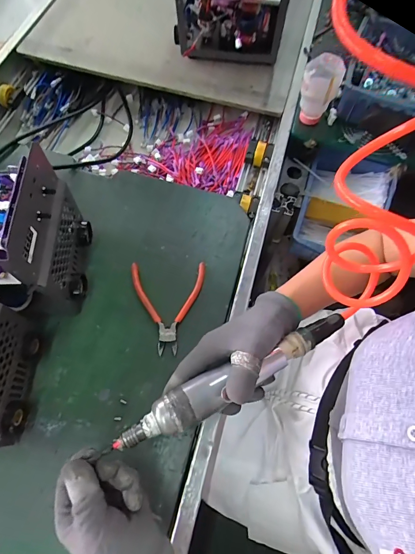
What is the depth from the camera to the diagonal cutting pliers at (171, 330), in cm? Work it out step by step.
Edges: (202, 262), (159, 355)
Physical size across the view ≈ 15.3 cm
Size in pixels = √((202 - 159)² + (355 - 262)²) = 102 px
Focal length ≈ 340 px
Distance = focal length · physical size / size in pixels = 340 · 15.3 / 102 = 51.0 cm
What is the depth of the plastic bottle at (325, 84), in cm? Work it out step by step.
Edges: (331, 53), (307, 125)
Physical size across the view ≈ 13.7 cm
Size in pixels = √((331 - 307)² + (125 - 53)²) = 76 px
Distance = focal length · physical size / size in pixels = 340 · 13.7 / 76 = 61.3 cm
